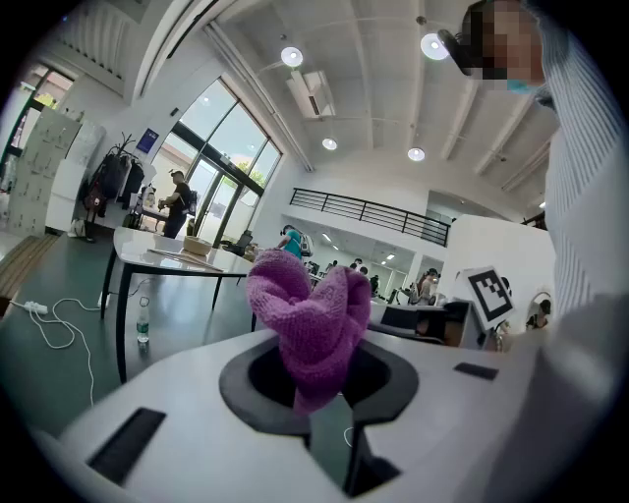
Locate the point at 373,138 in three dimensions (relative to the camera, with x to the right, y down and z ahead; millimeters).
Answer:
(2370, -4472, 4806)

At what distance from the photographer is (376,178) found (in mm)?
5253

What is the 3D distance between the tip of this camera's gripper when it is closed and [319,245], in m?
7.823

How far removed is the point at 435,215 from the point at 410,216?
1.728 m

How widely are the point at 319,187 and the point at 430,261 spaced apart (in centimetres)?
537.6

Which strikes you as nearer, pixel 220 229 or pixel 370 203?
pixel 220 229

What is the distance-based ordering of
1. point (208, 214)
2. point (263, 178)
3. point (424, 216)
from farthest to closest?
point (263, 178)
point (424, 216)
point (208, 214)

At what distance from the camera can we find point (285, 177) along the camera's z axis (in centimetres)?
560.2

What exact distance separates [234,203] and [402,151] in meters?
6.694

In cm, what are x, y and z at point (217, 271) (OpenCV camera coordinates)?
(-58.5, 12.6, 81.0)

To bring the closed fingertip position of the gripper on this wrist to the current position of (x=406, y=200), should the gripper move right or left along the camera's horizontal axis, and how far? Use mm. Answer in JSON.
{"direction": "right", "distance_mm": 3364}

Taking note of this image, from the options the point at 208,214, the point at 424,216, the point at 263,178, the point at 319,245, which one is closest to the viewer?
the point at 208,214

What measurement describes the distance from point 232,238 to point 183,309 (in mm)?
3761

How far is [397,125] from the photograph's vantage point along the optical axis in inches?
150.97

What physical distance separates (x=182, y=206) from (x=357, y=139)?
6269 millimetres

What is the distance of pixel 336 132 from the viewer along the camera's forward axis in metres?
4.966

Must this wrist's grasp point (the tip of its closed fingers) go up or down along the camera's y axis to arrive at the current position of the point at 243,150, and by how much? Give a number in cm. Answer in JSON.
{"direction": "up", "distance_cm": 324.1}

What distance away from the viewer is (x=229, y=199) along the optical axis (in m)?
4.173

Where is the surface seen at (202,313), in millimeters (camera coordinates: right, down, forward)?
(-1335, 760, 1469)

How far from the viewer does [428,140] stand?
146.10 inches

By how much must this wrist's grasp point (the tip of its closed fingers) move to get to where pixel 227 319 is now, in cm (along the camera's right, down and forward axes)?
(-108.1, 80.5, 149.2)

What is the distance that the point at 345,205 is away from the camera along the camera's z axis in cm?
543.7

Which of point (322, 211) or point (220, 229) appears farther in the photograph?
point (322, 211)

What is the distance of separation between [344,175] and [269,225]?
3.684 metres

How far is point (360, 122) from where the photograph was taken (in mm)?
4216

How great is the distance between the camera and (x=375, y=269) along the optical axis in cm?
848.6

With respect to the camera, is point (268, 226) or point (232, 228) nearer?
point (232, 228)
